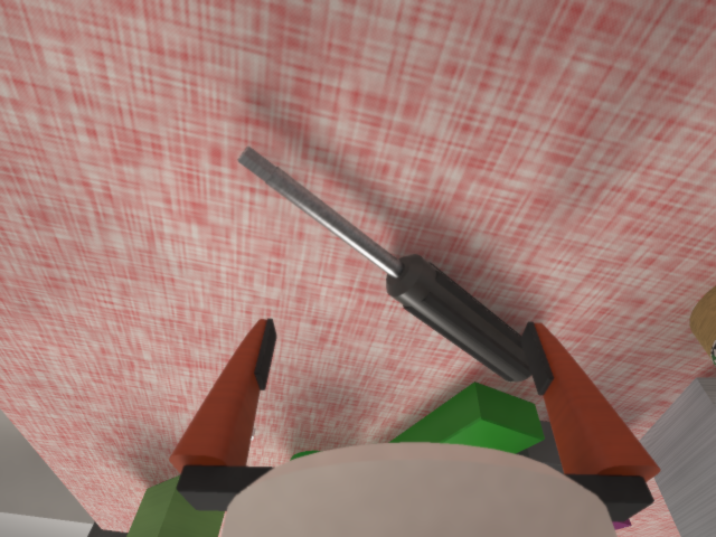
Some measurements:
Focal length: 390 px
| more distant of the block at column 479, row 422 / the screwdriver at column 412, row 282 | the block |
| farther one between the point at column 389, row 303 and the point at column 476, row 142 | the point at column 389, row 303 |
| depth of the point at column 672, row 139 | 11 centimeters |
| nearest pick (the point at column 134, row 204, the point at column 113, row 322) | the point at column 134, row 204 |
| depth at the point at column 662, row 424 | 21 centimeters |
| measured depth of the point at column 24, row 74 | 11 centimeters |
